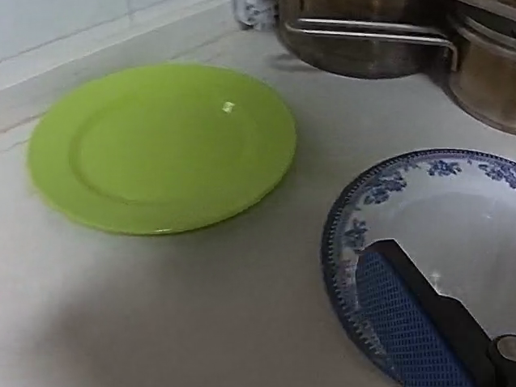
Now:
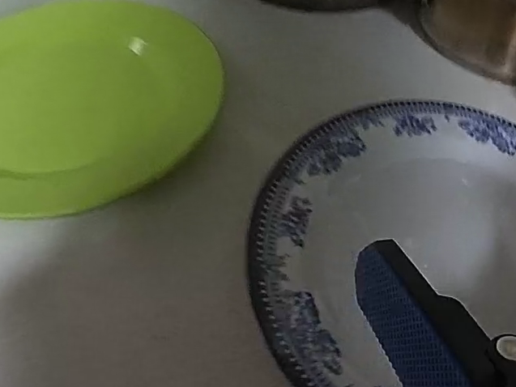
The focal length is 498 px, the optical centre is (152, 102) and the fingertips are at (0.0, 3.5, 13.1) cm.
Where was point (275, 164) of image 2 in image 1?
[338, 196]
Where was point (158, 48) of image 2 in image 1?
[241, 107]
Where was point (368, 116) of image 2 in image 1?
[408, 161]
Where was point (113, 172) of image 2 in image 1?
[208, 202]
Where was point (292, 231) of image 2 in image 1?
[353, 244]
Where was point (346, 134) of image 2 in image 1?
[391, 175]
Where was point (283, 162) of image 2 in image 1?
[344, 194]
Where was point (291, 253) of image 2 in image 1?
[353, 259]
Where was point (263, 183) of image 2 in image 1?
[330, 209]
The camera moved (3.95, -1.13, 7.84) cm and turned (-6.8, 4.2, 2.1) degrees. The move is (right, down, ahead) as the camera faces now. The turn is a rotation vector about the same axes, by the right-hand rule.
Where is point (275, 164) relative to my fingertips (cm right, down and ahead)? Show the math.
In image 1: (338, 196)
Lens distortion: too large to triangulate
Estimated depth ≈ 25.5 cm
Right of the camera ≈ 6.5 cm
Down from the camera ≈ 3.3 cm
From the fingertips = (right, down, depth) - fingertips = (6.5, 3.3, 25.5) - (0.0, 3.5, 13.1) = (6.5, -0.2, 12.4) cm
Between the fingers? no
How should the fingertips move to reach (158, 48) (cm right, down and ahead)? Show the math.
In image 1: (241, 107)
Lens distortion: small
Without the rotation = (241, 107) rotated by (6.8, -4.2, -2.1) degrees = (203, 45)
Parallax in x = 203 - 158 = 45 px
Pixels from centre = 203 - 152 = 51 px
Depth = (focal length × move right - pixels from centre × move ahead) / parallax = (498 × 3.95 - 51 × 7.84) / 45 = (1967.1 - 399.84) / 45 = 1567.26 / 45 = 34.8 cm
Right of the camera = (x - centre x) × depth / focal length = (158 - 152) × 34.8 / 498 = 0.4 cm
Down from the camera = (y - centre y) × depth / focal length = (48 - 102) × 34.8 / 498 = -3.8 cm
From the fingertips = (right, down, depth) - fingertips = (0.4, -3.8, 34.8) - (0.0, 3.5, 13.1) = (0.4, -7.3, 21.7) cm
Between the fingers? no
